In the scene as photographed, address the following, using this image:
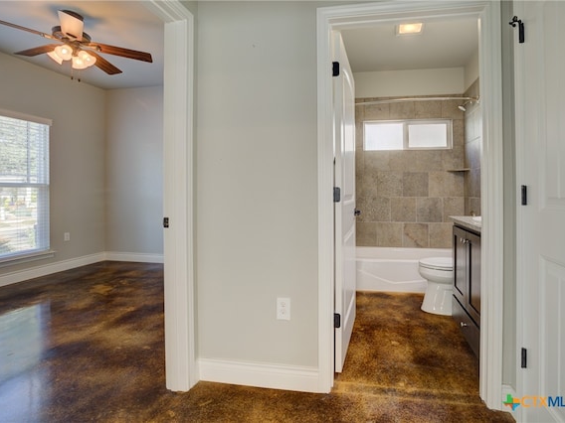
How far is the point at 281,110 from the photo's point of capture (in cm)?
181

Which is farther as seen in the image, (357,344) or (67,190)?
(67,190)

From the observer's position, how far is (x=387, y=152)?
14.2 ft

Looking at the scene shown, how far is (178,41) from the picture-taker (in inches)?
69.1

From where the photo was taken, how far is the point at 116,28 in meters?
3.18

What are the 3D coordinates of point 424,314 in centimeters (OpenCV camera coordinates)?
(124, 90, 303)

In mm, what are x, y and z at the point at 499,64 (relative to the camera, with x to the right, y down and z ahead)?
(1010, -688, 1625)

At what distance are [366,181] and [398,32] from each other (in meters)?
1.74

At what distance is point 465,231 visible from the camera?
240 cm

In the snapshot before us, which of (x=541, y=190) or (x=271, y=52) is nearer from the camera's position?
(x=541, y=190)

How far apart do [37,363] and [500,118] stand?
291cm

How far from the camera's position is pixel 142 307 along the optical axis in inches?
122

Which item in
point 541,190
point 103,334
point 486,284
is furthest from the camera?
point 103,334

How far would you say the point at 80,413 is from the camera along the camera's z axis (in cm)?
158

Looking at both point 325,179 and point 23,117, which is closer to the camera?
point 325,179

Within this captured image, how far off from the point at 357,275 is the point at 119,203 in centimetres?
373

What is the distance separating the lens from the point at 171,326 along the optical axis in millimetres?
1794

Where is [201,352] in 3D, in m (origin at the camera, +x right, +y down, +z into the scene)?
(-0.46, 0.80, 1.91)

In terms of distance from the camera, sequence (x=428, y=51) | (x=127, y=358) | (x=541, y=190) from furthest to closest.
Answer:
(x=428, y=51), (x=127, y=358), (x=541, y=190)

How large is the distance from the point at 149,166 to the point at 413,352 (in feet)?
14.1

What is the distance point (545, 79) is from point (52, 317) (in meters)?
3.61

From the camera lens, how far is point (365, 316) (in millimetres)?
2954

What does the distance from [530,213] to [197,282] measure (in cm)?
163
